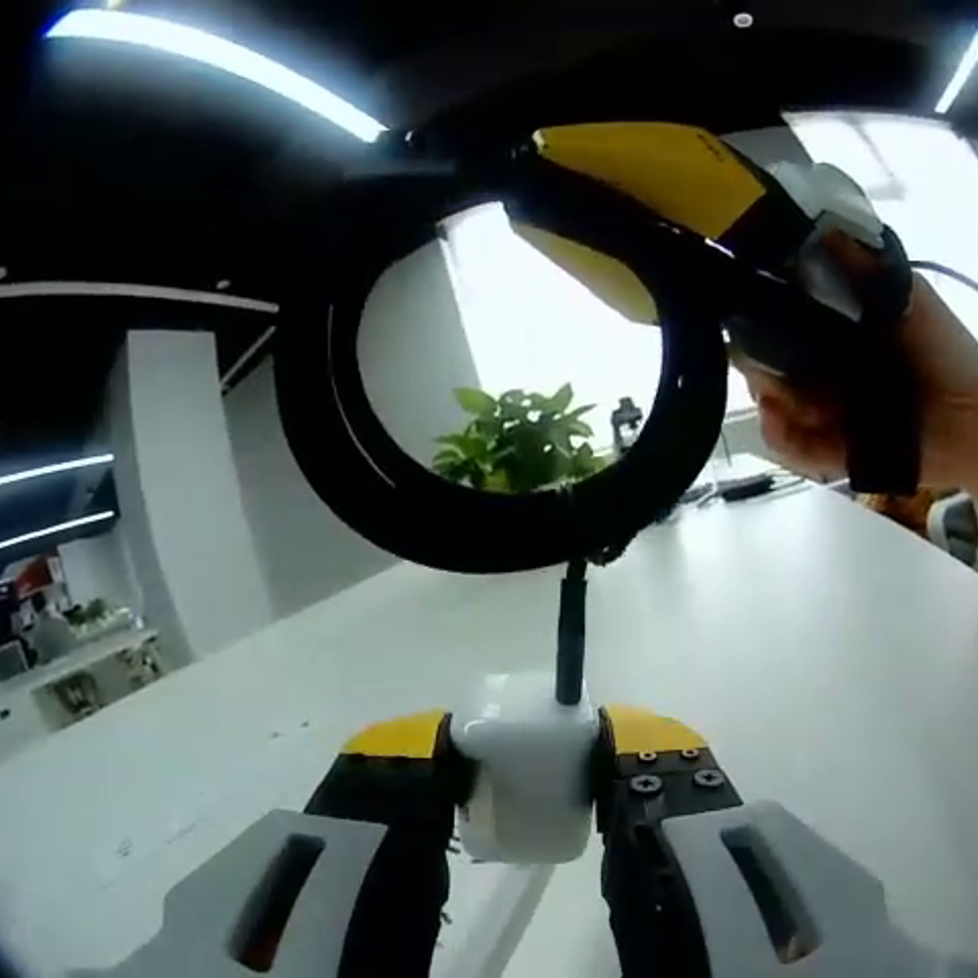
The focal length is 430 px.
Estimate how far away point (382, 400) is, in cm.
267.9
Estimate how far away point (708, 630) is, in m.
0.32
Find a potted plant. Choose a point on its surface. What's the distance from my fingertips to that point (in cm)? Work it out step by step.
Where the fingertips would meet: pixel (505, 680), depth ≈ 12.4 cm
Potted plant: pixel (522, 443), depth ≈ 80.9 cm
Forward = object depth − fingertip depth = 80.9 − 12.4 = 68.5 cm
Right of the fingertips ≈ 1.9 cm
Down from the fingertips ≈ -18.4 cm
Straight-line distance = √(forward² + right² + down²) = √(68.5² + 1.9² + (-18.4)²) = 71.0 cm
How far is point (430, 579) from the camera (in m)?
0.90
